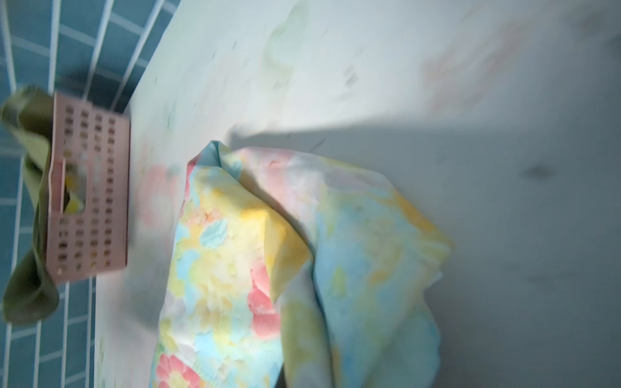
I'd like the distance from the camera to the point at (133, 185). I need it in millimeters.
347mm
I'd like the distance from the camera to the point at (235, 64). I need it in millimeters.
167mm
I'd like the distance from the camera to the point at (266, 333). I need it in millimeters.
99mm
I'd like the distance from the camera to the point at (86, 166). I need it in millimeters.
322mm
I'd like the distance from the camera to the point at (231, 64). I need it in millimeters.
171mm
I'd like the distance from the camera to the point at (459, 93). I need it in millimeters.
75mm
